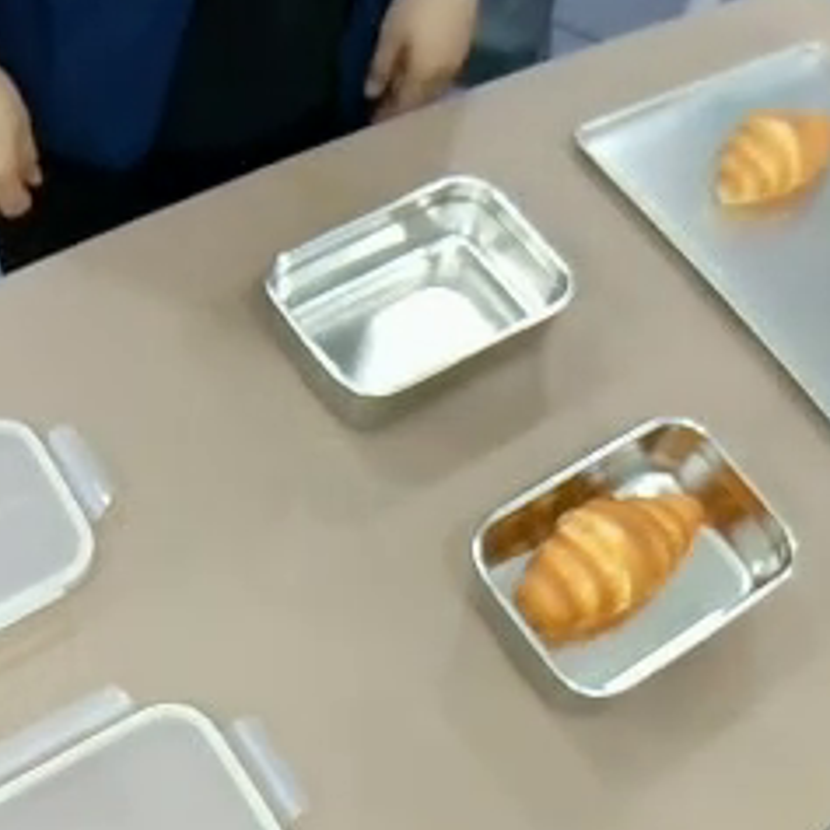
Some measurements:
If air were blown at the croissant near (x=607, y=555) from the photo's middle outward, which way would the croissant be pushed, right or left?
Right

In photo terms, if a rope tied to the croissant is pulled rightwards, does the croissant move away from the centre or toward the centre?
Away from the centre

